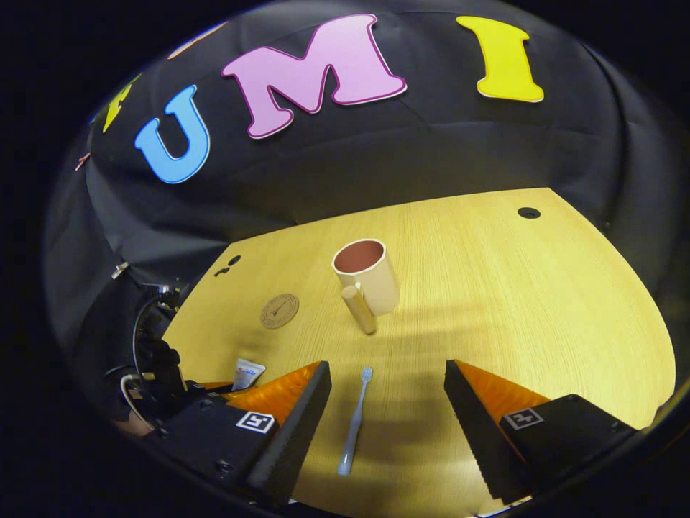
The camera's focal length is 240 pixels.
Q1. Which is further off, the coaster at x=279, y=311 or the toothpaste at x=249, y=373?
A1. I'd go with the coaster.

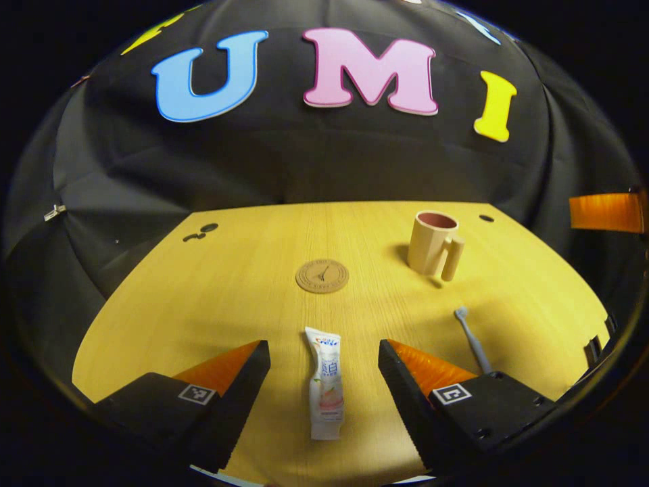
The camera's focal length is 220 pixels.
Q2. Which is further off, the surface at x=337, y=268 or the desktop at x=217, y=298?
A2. I'd go with the surface at x=337, y=268.

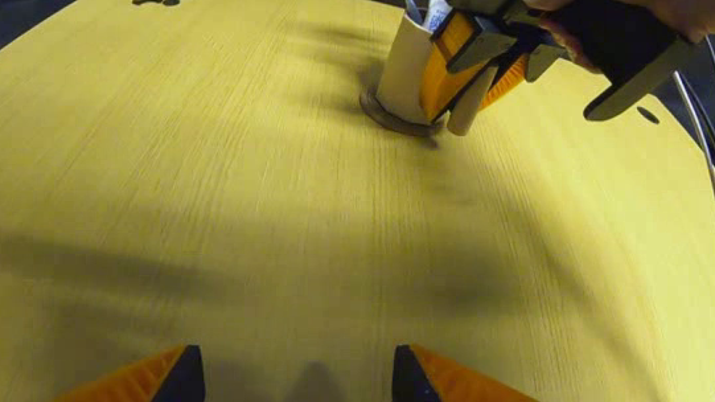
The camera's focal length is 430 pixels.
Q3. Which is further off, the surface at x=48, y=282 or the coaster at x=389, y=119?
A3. I'd go with the coaster at x=389, y=119.

